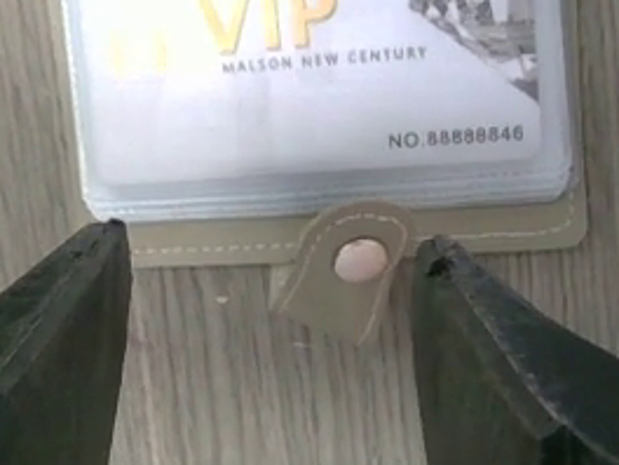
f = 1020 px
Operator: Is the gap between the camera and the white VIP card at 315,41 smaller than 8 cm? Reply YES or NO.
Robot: NO
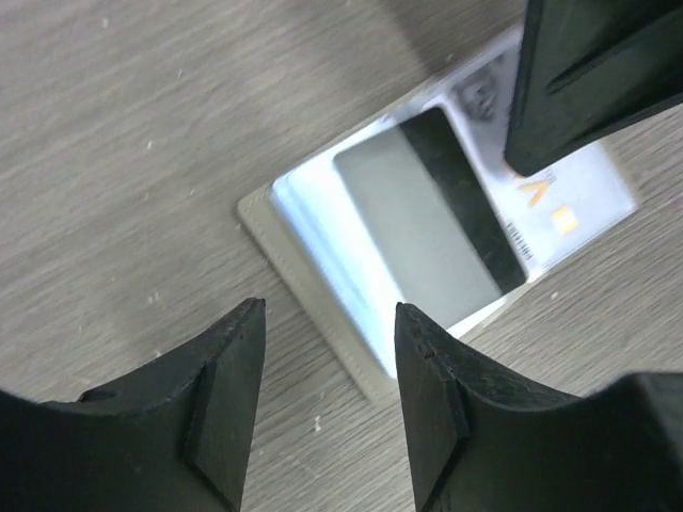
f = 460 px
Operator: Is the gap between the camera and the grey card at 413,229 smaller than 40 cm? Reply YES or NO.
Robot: YES
